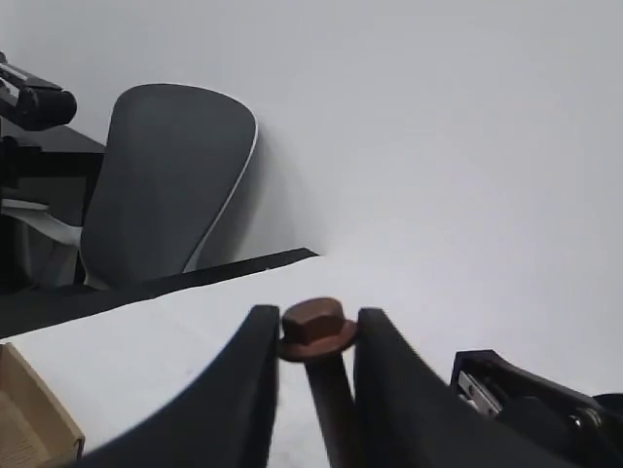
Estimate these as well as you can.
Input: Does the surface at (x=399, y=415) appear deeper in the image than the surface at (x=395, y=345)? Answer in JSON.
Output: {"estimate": false}
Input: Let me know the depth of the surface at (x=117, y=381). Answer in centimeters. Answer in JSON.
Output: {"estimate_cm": 49.7}
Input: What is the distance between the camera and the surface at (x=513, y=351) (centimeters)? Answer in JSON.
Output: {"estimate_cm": 77.9}
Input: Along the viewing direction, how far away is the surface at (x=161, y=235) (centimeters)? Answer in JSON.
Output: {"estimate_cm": 104.6}
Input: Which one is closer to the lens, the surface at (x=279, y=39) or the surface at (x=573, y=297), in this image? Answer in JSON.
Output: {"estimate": "surface at (x=573, y=297)"}
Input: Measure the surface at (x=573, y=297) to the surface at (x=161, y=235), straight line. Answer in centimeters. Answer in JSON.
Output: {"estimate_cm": 79.1}
